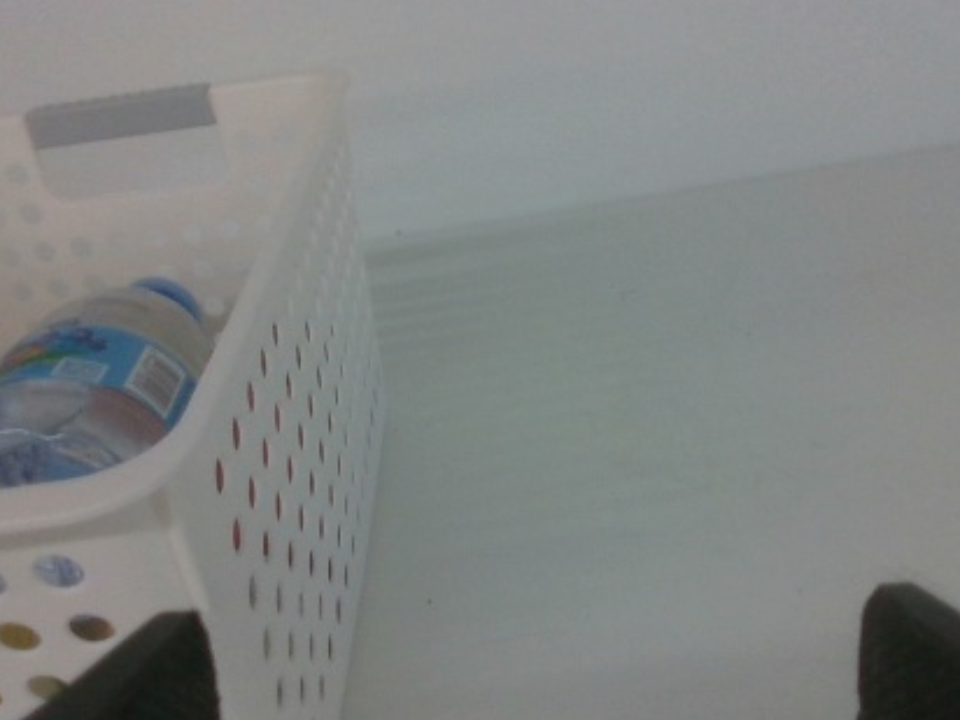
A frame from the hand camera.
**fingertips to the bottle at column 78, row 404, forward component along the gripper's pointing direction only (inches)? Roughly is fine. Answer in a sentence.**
Depth-wise, along the approach, the bottle at column 78, row 404 lies in front of the fingers by 7 inches.

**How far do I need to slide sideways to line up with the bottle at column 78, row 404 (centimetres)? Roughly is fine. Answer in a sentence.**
The off-center distance of the bottle at column 78, row 404 from the gripper centerline is 13 centimetres left.

